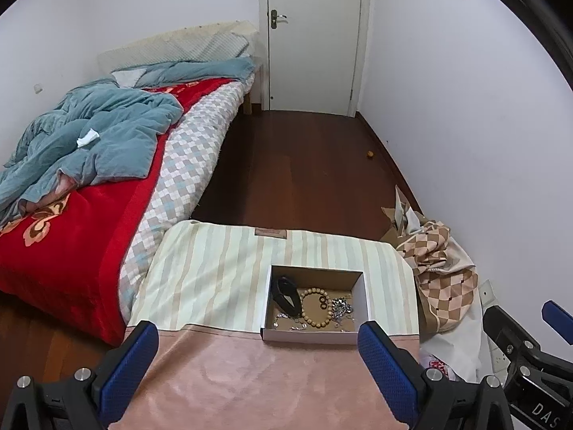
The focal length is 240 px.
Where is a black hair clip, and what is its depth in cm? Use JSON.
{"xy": [282, 287], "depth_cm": 45.5}
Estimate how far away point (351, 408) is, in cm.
33.0
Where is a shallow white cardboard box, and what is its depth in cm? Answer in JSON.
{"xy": [306, 276], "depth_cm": 44.2}
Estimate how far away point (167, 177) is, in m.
0.670
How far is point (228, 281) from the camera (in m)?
0.480
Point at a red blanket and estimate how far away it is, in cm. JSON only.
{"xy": [59, 258], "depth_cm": 46.2}
